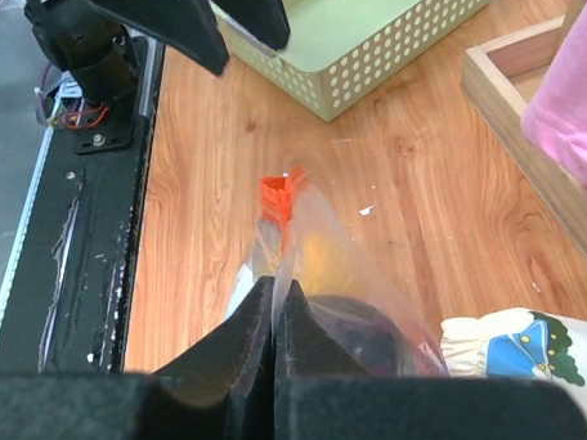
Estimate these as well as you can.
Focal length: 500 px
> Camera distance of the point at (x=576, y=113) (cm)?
about 23.8 cm
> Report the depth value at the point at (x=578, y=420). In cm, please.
about 3.2 cm
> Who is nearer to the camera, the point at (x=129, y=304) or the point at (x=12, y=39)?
the point at (x=129, y=304)
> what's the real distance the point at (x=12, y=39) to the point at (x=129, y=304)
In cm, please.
about 51.3 cm
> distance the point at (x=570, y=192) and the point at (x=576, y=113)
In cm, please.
about 18.6 cm
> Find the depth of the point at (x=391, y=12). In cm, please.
about 62.4 cm
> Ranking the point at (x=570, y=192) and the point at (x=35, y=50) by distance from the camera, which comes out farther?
the point at (x=35, y=50)
